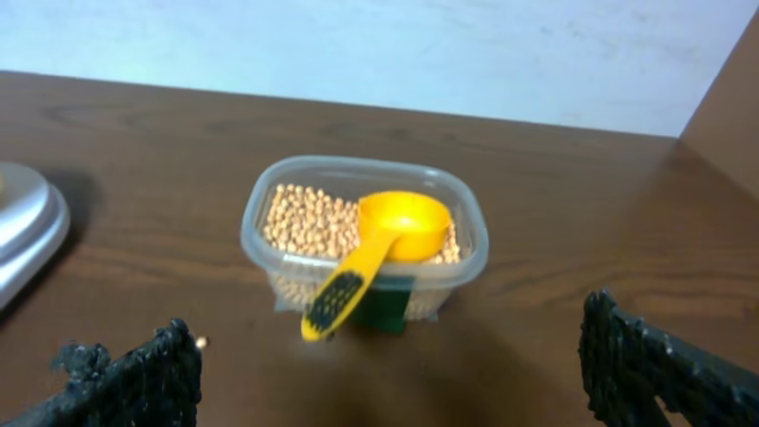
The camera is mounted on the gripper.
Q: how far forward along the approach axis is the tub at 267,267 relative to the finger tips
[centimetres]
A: approximately 11.5 centimeters
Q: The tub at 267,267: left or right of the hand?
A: left
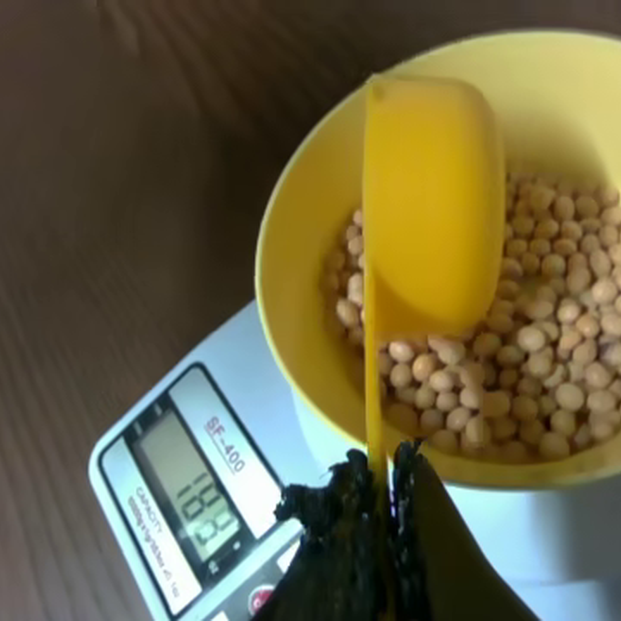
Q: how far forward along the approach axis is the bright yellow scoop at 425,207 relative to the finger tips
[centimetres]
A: approximately 3.7 centimeters
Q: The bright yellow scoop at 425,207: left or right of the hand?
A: right
